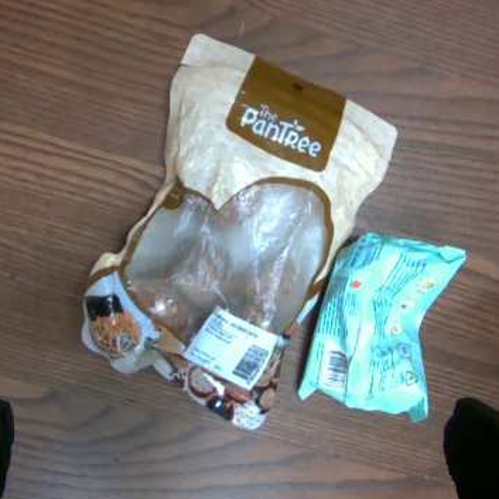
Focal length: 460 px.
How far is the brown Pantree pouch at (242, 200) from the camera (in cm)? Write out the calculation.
Physical size: about 21.1 cm
Edge pixels: (162, 373), (300, 79)
Size in pixels = sqrt((300 - 162)^2 + (373 - 79)^2) = 325 px
Distance = focal length * physical size / size in pixels = 460 * 21.1 / 325 = 29.9 cm
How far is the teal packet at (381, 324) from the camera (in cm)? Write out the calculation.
Physical size: about 11.2 cm
Edge pixels: (361, 408), (402, 239)
Size in pixels = sqrt((402 - 361)^2 + (408 - 239)^2) = 174 px
Distance = focal length * physical size / size in pixels = 460 * 11.2 / 174 = 29.6 cm
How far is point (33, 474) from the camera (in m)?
0.299
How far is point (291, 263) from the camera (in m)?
0.292
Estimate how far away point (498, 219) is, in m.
0.329
